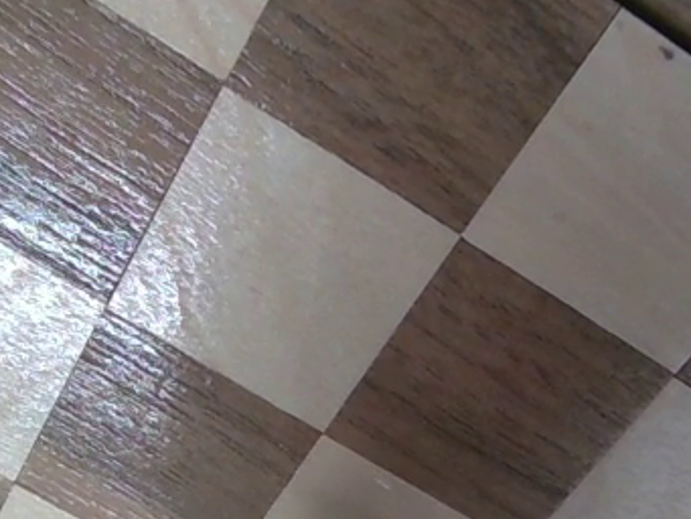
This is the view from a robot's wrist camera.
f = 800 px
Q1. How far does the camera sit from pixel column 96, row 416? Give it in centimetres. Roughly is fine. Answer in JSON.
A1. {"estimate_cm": 10}

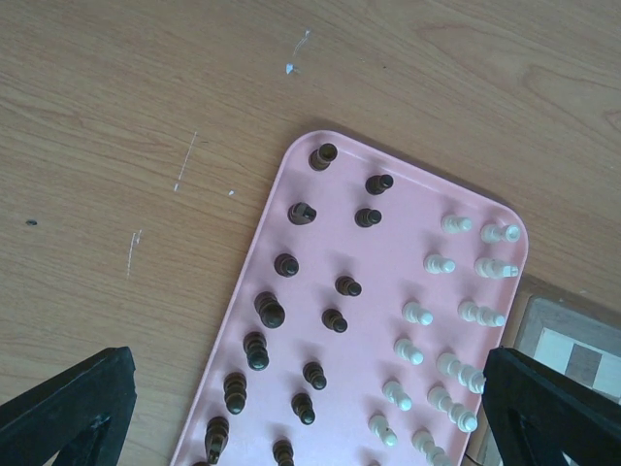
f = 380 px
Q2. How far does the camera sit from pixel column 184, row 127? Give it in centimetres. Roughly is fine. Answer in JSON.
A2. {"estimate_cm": 28}

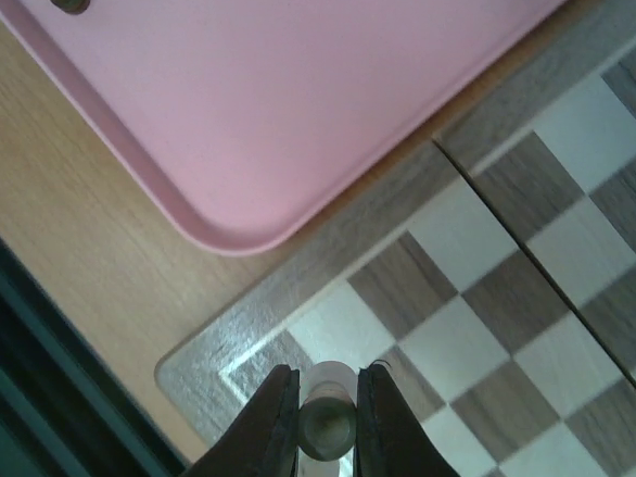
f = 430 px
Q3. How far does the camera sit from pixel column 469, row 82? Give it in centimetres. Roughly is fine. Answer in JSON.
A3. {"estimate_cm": 16}

